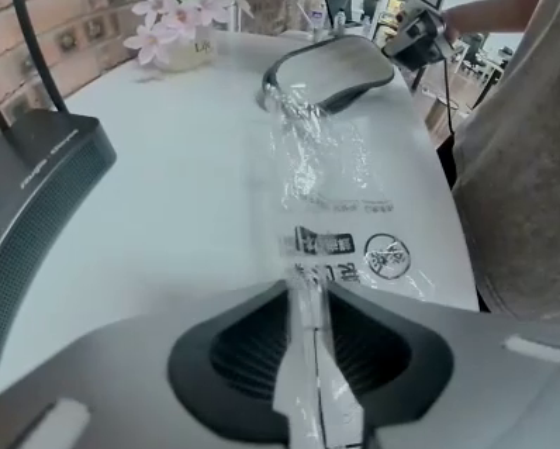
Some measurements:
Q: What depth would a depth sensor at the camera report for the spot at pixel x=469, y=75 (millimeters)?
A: 2452mm from the camera.
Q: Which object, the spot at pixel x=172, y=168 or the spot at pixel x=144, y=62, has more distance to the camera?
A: The spot at pixel x=144, y=62 sits farther back.
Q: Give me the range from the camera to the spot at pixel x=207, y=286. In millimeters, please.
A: It's roughly 142mm from the lens.
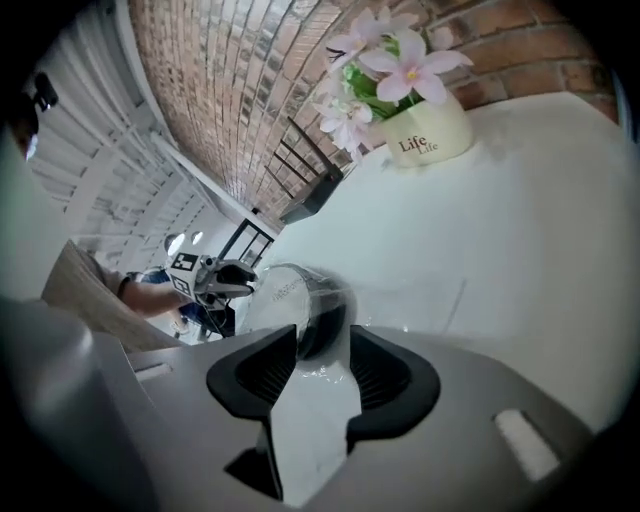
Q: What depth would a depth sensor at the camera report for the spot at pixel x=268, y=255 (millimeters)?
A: 501mm from the camera.
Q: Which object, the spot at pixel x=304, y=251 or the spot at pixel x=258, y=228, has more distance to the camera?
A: The spot at pixel x=258, y=228 sits farther back.
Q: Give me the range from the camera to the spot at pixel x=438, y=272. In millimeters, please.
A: It's roughly 94mm from the lens.
